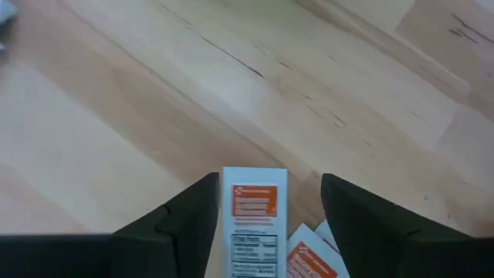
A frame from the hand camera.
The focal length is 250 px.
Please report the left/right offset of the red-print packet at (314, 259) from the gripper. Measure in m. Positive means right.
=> +0.023
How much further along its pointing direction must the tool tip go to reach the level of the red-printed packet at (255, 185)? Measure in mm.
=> 14
